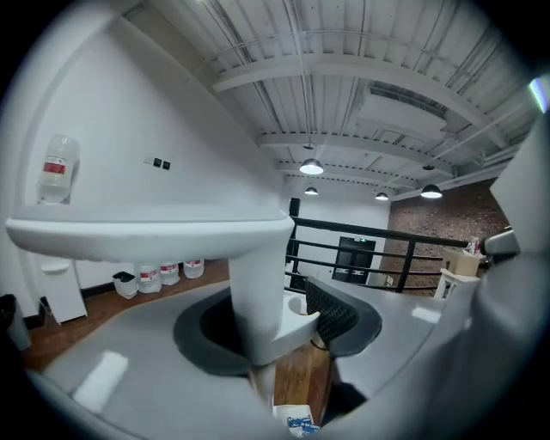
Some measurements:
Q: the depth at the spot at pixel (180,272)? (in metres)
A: 1.486m.
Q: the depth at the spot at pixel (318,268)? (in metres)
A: 5.596m.
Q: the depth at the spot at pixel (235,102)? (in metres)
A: 1.921m.
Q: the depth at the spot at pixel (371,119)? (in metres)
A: 1.484m.
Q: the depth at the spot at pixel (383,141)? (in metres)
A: 2.264m.
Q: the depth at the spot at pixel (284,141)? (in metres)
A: 2.950m.
